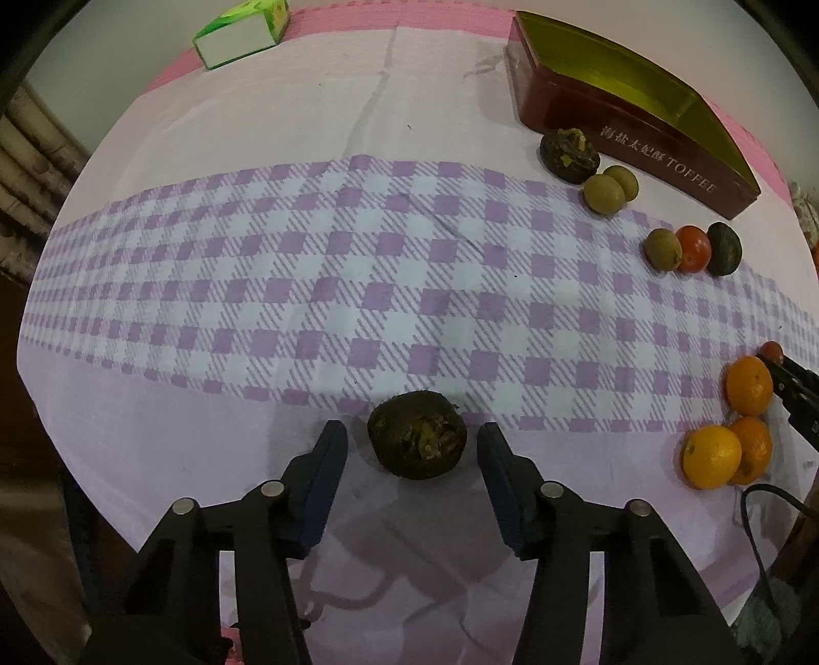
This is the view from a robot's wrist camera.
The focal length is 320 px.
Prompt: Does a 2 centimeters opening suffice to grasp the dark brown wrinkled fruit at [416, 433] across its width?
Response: nope

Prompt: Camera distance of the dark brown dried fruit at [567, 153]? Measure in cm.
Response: 13.9 centimeters

